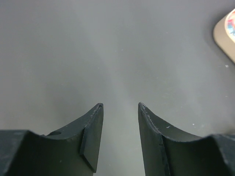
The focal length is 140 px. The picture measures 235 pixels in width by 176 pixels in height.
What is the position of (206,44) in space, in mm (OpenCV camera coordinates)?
(202, -100, 328)

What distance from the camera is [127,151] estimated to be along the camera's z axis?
29.7 centimetres

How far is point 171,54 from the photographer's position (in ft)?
1.054

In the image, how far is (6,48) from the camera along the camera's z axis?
0.301m

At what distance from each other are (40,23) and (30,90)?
5.76 inches

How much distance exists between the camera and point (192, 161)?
0.043 meters

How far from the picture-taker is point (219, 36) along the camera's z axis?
1.015ft

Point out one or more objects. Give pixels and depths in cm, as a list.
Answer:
- table [73,44]: 31.1 cm

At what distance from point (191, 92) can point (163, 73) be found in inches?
3.02

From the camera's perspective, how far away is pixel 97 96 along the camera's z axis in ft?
0.995

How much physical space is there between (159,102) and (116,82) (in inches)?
4.05

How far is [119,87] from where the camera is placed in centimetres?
30.8

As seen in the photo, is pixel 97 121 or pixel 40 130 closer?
pixel 97 121

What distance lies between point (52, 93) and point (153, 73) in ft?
0.717

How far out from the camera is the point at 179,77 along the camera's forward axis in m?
0.318

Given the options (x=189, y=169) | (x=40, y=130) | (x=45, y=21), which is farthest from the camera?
(x=45, y=21)

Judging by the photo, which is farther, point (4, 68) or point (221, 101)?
point (221, 101)

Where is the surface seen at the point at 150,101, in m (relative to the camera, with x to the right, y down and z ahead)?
(0.067, 0.029, 0.309)
